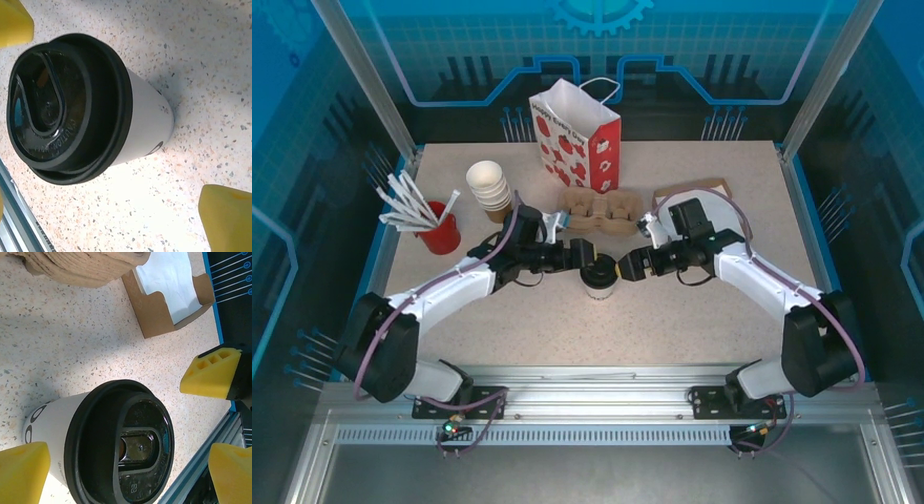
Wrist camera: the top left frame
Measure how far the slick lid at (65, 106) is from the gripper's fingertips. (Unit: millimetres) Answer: 48 millimetres.
